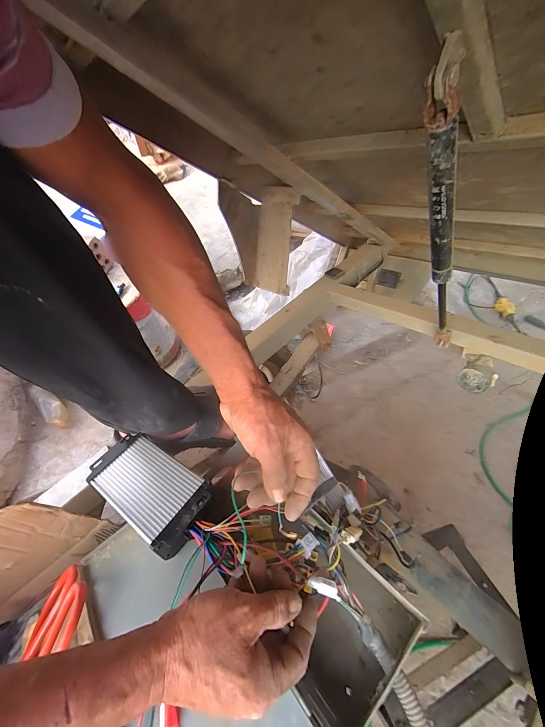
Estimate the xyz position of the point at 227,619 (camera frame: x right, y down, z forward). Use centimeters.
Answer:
(-3.4, 19.4, 21.6)

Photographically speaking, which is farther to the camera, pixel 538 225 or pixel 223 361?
pixel 538 225

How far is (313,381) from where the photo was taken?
114.4cm

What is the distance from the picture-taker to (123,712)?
0.178 meters

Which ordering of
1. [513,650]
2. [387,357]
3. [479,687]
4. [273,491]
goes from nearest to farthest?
1. [273,491]
2. [513,650]
3. [479,687]
4. [387,357]

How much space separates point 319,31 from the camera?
249mm

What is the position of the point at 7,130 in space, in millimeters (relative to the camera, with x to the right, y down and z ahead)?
(-164, -144, 177)

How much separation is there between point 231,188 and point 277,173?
150 mm

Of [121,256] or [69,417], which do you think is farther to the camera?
[69,417]

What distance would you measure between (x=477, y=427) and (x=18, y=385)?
1.674 m

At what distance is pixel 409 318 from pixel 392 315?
1.37 inches

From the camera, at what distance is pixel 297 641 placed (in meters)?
0.247

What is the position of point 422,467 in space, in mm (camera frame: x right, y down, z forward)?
(483, 334, 919)

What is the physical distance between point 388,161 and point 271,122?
18.3 centimetres

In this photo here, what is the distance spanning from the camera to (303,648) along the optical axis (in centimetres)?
24.3

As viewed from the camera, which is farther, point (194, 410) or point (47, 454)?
point (47, 454)

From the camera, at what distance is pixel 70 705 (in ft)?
0.562

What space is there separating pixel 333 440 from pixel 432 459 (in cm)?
32.0

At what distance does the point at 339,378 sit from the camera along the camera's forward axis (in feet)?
3.746

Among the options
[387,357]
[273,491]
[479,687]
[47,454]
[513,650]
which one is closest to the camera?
[273,491]

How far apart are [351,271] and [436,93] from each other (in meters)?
0.498

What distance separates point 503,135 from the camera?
27.9 centimetres

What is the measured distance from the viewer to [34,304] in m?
0.220
